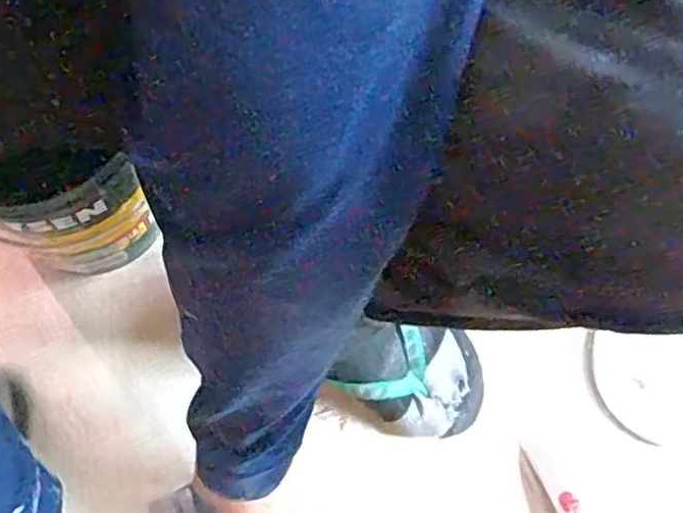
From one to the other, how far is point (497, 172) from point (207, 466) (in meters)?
0.286

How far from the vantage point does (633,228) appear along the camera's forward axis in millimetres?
280

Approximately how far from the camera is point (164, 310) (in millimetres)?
643

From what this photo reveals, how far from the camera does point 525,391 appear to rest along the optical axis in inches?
25.41

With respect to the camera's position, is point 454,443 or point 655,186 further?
point 454,443

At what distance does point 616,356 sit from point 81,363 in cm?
49.5

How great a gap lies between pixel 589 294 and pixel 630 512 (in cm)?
40.4

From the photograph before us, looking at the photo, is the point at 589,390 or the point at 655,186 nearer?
the point at 655,186

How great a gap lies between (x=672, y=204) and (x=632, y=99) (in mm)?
42

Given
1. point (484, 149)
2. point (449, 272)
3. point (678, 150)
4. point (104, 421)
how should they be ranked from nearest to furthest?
point (678, 150) → point (484, 149) → point (449, 272) → point (104, 421)

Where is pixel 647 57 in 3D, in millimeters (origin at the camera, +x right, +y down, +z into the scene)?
(107, -69, 253)

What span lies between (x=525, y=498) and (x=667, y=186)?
43.5cm

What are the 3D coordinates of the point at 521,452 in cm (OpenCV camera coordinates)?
(16.4, 18.0, 63.5)

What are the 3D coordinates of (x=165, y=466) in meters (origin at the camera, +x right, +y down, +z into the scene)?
(-0.160, 0.191, 0.607)

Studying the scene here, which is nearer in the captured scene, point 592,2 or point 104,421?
point 592,2

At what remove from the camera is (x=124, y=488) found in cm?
59.2

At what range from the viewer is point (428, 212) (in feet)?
1.143

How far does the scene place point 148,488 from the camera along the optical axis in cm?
59.7

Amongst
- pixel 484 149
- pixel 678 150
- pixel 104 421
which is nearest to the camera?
pixel 678 150

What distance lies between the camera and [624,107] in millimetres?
269

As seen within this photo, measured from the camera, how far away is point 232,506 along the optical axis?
485 mm

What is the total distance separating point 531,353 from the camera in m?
0.653

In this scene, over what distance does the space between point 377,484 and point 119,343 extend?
27.2 centimetres
